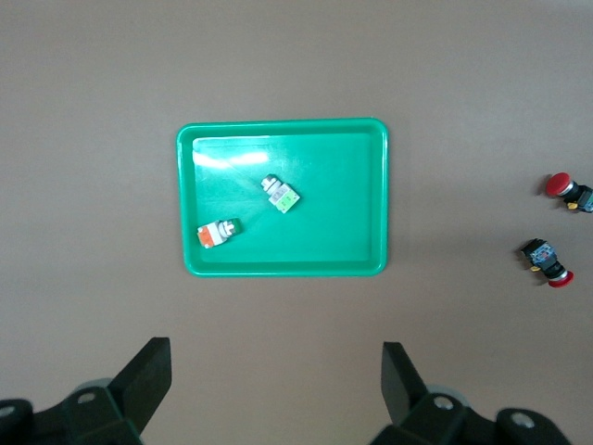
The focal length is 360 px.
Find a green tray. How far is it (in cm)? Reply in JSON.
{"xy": [332, 159], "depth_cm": 59.0}
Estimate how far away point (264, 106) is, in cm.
58.1
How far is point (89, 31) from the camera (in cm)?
57.3
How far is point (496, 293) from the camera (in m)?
0.614
